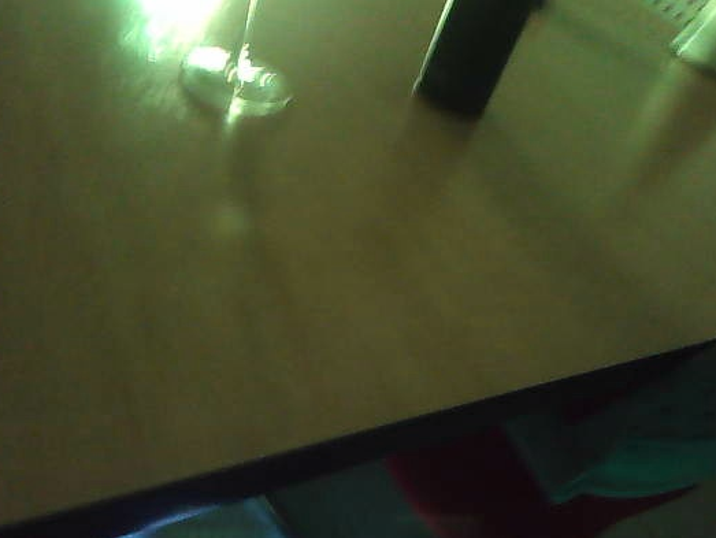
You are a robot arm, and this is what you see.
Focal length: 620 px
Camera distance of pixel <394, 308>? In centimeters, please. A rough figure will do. 32 centimeters
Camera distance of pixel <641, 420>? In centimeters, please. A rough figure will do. 37 centimeters
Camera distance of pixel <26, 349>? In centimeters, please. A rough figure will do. 24 centimeters
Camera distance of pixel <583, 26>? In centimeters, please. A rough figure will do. 93 centimeters
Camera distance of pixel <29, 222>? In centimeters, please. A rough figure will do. 29 centimeters
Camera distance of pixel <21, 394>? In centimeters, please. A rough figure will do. 23 centimeters
